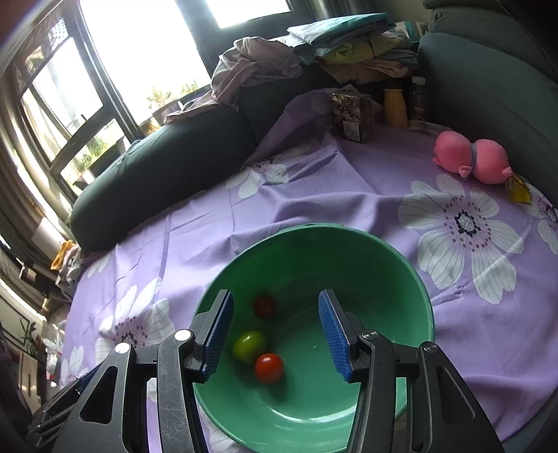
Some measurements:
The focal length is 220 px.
| the spot at pixel (432, 331) z distance from camera | 4 inches |
| front-most of the spot at pixel (245, 401), the spot at pixel (157, 97) | the spot at pixel (245, 401) |
| further back: the spot at pixel (176, 120) or the spot at pixel (385, 382) | the spot at pixel (176, 120) |
| the spot at pixel (296, 246) camera distance | 9 inches |
